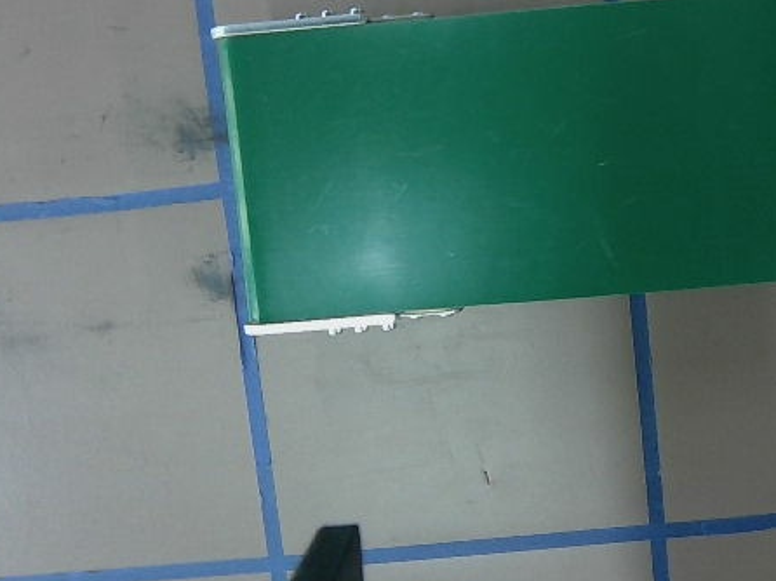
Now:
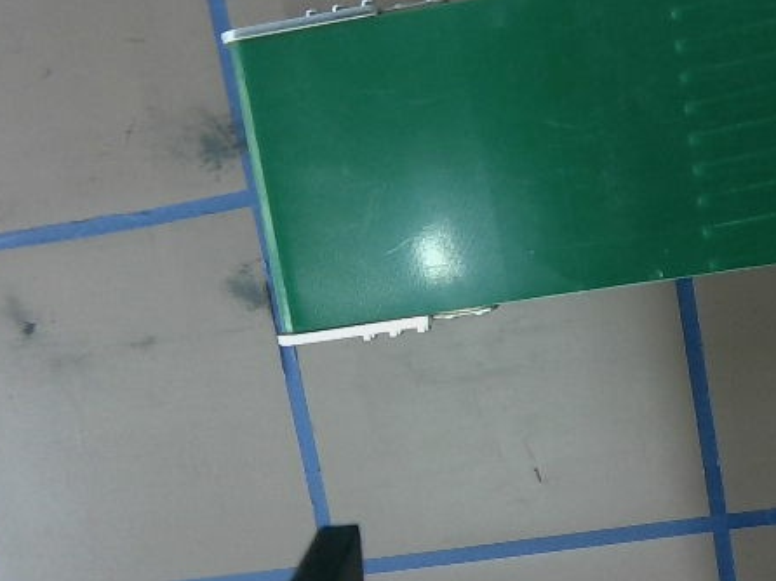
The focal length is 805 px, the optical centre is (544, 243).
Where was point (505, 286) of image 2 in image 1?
[470, 290]
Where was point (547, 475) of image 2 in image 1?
[494, 478]
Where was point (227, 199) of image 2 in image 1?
[198, 190]
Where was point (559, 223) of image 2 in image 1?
[526, 233]
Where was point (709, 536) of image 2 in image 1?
[646, 544]
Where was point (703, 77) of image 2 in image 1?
[669, 106]
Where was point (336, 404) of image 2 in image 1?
[292, 398]
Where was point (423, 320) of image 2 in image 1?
[389, 318]
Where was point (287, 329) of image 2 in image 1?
[254, 319]
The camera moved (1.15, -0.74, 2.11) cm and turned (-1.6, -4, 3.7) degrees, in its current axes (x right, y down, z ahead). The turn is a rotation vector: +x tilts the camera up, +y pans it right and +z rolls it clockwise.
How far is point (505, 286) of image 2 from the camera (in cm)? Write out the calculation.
In image 1: (470, 290)
Lens distortion: small
With the camera's turn undone = (470, 290) rotated by (1.6, 4, -3.7) degrees = (529, 270)
Parallax in x = 529 - 505 = 24 px
Pixels from centre = 529 - 544 = -15 px
Depth = (focal length * move right - pixels from centre * move ahead) / parallax = (805 * 1.15 - (-15) * 2.11) / 24 = (925.75 - (-31.65)) / 24 = 957.4 / 24 = 39.9 cm
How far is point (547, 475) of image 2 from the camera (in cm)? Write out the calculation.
In image 1: (494, 478)
Lens distortion: small
With the camera's turn undone = (494, 478) rotated by (1.6, 4, -3.7) degrees = (565, 454)
Parallax in y = 454 - 475 = -21 px
Pixels from centre = 454 - 243 = 211 px
Depth = (focal length * move down - pixels from centre * move ahead) / parallax = (805 * (-0.74) - 211 * 2.11) / (-21) = (-595.7 - 445.21) / (-21) = -1040.91 / (-21) = 49.6 cm
